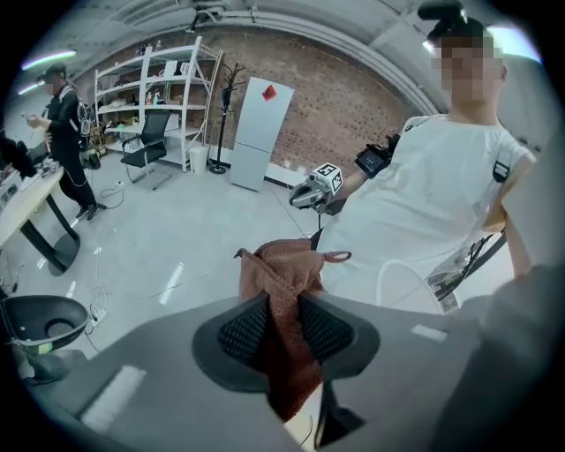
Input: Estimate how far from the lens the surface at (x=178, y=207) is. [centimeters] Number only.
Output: 133.7
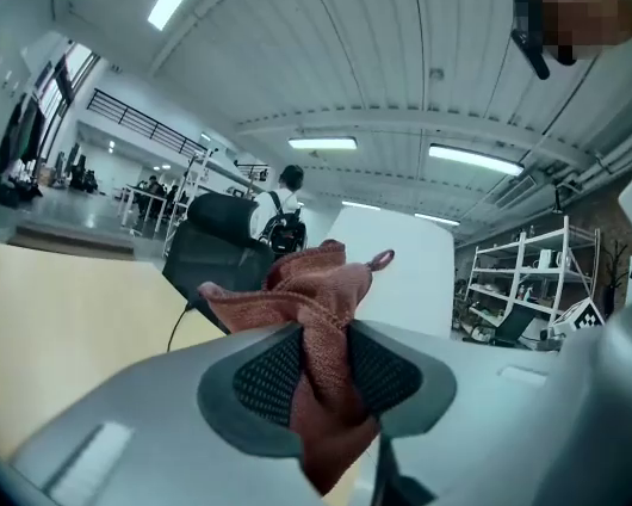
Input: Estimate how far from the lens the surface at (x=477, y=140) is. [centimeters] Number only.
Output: 154.1
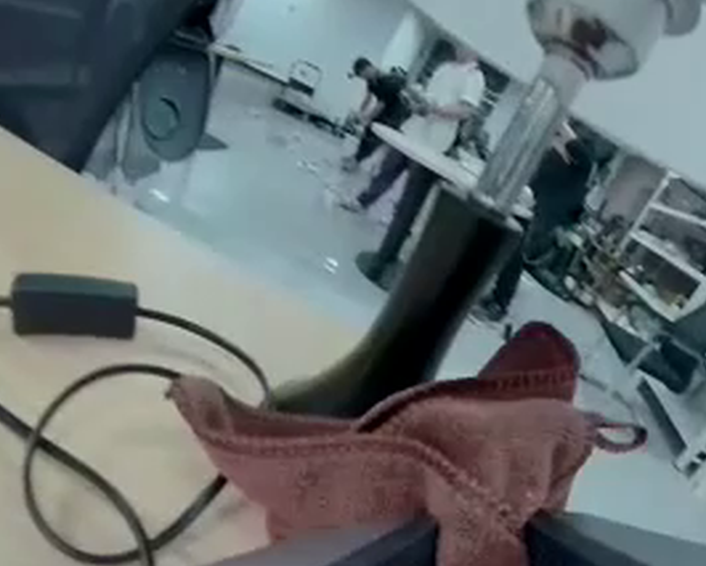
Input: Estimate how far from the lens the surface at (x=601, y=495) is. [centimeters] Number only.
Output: 130.3
